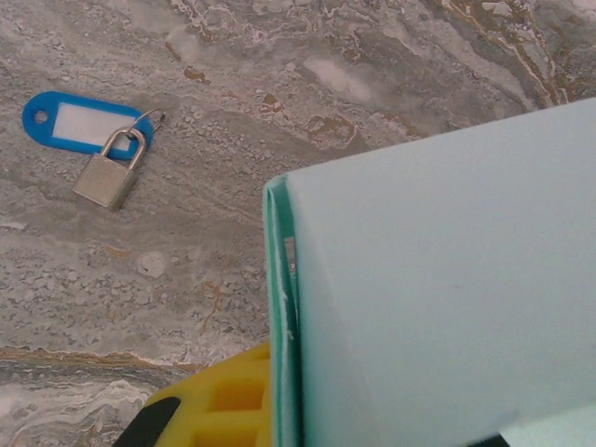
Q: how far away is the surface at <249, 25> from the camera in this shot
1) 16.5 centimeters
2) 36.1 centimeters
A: 1) 16.5 centimeters
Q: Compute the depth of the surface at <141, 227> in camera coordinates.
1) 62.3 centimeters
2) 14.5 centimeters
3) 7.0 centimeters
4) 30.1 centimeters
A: 2) 14.5 centimeters
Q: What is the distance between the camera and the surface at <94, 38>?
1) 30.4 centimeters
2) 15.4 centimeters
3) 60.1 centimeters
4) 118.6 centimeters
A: 2) 15.4 centimeters
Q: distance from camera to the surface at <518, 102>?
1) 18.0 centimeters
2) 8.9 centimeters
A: 1) 18.0 centimeters
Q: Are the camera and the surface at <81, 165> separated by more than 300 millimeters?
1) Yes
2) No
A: 2) No
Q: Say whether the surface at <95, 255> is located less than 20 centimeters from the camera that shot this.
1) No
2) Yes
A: 2) Yes
